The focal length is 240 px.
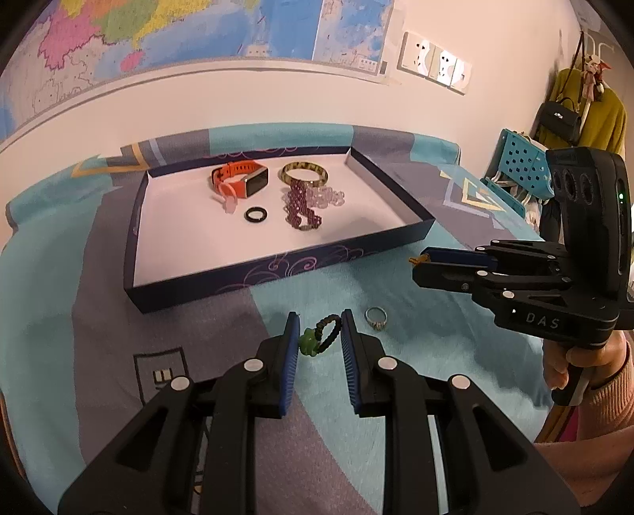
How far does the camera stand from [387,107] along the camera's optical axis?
411 millimetres

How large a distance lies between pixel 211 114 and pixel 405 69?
374 millimetres

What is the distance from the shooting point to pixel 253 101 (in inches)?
12.23

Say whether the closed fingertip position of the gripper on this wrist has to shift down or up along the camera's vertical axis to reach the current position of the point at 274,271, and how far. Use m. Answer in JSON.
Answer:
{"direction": "up", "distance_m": 0.023}

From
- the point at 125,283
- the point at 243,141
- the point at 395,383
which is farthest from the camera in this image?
the point at 243,141

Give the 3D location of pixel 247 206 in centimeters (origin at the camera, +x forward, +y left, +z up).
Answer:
(25.1, 7.6, 5.4)

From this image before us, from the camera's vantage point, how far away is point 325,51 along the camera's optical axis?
0.289m

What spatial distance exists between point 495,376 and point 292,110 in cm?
44.4

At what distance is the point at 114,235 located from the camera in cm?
19.0

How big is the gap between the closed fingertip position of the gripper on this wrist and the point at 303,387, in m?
0.051

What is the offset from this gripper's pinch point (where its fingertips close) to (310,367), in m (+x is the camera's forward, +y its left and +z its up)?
(0.019, 0.005, -0.039)

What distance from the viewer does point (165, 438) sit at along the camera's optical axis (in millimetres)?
40

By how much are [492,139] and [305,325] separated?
0.890 metres

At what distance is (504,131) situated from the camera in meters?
0.602

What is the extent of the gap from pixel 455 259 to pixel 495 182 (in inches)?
33.51

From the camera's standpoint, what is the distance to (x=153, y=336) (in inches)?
5.46

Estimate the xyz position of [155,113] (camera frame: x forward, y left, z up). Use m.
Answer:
(0.248, 0.236, 0.207)

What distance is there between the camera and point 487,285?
0.115 m

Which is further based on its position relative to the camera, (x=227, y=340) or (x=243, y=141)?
(x=243, y=141)

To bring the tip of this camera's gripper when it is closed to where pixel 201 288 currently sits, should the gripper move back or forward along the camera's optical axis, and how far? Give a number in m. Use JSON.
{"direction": "forward", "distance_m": 0.030}

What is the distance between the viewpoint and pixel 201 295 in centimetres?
16.6

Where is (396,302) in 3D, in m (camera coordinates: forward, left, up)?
(0.198, -0.067, -0.040)

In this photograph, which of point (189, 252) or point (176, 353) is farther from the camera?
point (189, 252)

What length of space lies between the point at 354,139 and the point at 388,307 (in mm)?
342

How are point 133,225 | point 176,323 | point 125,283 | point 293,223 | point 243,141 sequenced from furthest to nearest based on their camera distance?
point 243,141 → point 293,223 → point 133,225 → point 176,323 → point 125,283

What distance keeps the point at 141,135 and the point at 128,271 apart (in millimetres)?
256

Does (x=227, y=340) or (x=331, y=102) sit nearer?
(x=227, y=340)
